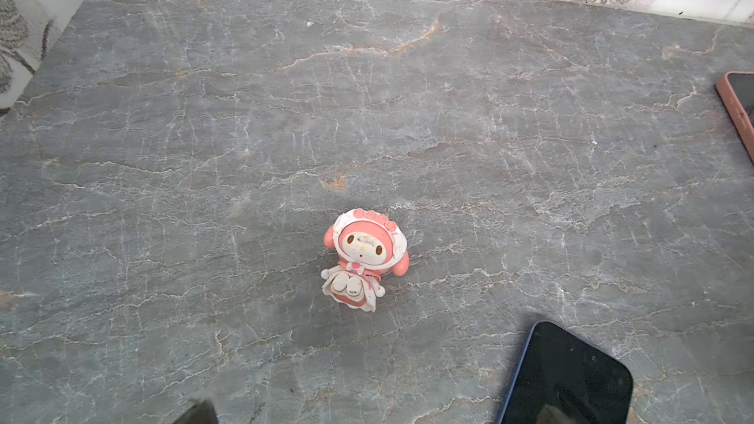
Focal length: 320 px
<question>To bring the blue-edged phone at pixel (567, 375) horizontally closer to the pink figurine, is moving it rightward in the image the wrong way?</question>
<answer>yes</answer>
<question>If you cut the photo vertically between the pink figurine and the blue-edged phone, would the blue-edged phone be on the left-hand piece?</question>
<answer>no</answer>
